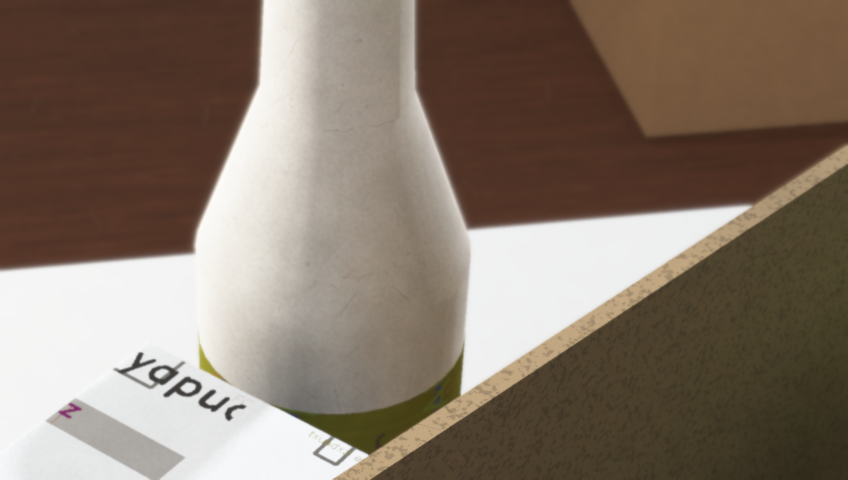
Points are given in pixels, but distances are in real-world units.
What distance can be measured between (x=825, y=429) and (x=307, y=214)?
5.75 inches

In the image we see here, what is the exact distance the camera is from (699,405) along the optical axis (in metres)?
0.38

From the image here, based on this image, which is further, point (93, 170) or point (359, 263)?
point (93, 170)

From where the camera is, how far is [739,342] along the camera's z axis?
1.246 ft

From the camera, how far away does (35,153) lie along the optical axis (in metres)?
1.76

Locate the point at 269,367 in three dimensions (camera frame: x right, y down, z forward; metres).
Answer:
(-0.032, 0.027, 0.388)

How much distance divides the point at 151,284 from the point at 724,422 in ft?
0.88

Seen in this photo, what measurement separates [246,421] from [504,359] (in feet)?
0.76

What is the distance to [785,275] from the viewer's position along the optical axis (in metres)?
0.38

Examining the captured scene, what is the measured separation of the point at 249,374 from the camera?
15.43 inches

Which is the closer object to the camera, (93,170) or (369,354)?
(369,354)

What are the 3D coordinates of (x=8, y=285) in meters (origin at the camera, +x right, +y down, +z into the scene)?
(-0.137, 0.015, 0.608)

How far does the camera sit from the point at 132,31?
76.85 inches

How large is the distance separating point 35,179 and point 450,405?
4.790ft

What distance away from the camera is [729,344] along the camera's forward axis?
377 millimetres

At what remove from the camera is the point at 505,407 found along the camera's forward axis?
12.58 inches

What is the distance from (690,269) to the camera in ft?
1.14

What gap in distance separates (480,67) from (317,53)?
1577mm

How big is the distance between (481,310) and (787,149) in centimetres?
126.9

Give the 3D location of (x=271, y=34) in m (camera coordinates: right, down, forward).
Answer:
(-0.030, -0.040, 0.363)
